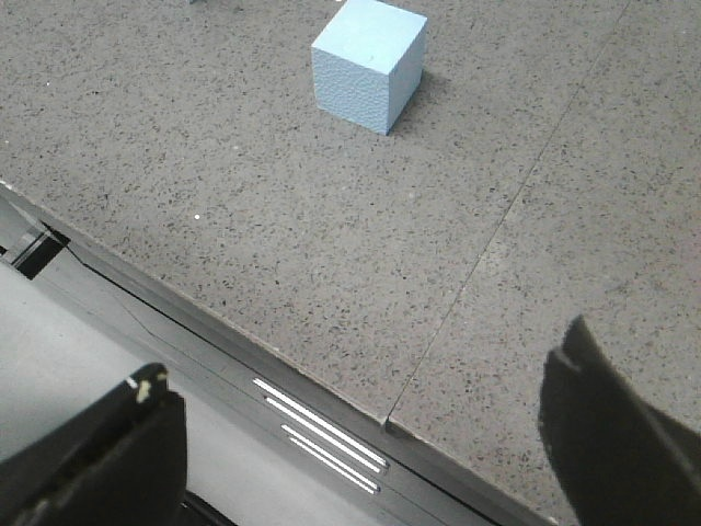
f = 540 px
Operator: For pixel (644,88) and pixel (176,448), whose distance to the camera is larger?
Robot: pixel (644,88)
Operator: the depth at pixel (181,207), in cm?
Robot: 37.1
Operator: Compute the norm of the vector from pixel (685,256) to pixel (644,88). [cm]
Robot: 14.8
